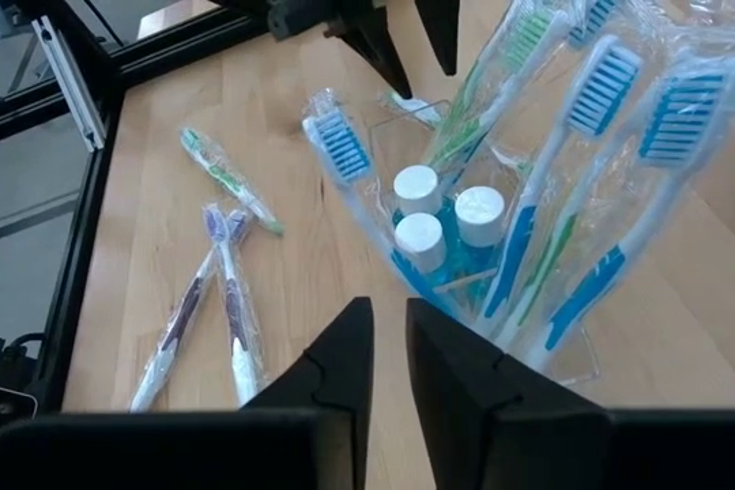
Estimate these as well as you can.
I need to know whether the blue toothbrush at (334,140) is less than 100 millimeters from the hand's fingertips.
yep
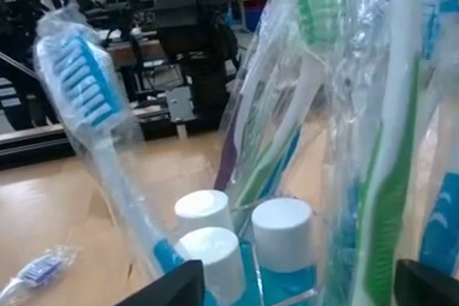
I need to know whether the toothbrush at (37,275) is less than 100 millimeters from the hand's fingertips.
nope
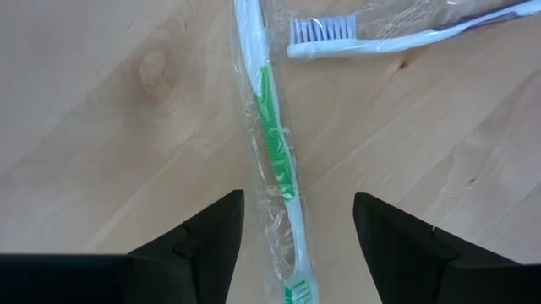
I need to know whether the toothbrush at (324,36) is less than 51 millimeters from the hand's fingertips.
nope
